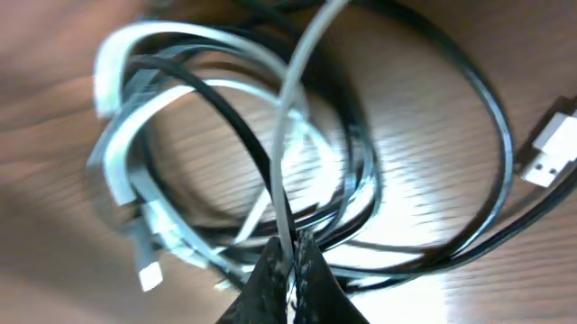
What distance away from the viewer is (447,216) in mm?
130

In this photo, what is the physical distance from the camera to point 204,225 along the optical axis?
159 mm

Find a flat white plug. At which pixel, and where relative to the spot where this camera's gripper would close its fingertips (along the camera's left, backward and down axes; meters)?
(545, 148), offset (-0.096, -0.012, -0.039)

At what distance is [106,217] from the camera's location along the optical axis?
0.17 metres

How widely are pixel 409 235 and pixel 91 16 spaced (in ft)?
0.56

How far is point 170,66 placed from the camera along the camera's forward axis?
0.12m

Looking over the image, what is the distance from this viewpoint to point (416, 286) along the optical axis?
5.85 inches

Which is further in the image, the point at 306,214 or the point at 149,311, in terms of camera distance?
the point at 149,311

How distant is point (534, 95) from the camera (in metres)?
0.10

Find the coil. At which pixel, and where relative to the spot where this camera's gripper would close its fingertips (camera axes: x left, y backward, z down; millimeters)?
[281, 154], offset (2, -31, -37)

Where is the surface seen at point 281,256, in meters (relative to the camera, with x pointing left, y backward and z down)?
(0.001, -0.078, 0.026)

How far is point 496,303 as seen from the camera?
144mm

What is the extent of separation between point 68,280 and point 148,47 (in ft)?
0.60

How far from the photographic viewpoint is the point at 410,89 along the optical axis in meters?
0.11

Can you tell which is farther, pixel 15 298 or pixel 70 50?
pixel 15 298

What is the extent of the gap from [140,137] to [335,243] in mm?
108

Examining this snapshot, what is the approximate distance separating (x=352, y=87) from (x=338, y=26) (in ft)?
0.08

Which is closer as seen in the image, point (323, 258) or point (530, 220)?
point (323, 258)

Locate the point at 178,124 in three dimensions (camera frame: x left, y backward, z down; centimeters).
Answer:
(5.0, -13.7, -1.7)
